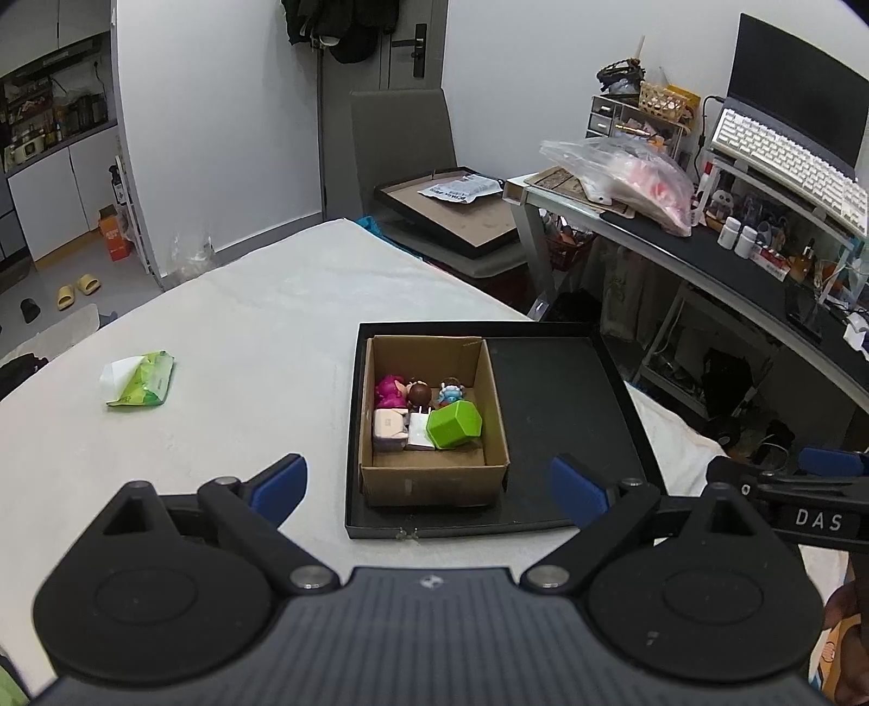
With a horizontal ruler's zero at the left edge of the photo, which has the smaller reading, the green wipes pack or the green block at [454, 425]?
the green wipes pack
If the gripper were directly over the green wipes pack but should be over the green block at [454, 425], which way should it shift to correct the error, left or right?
right
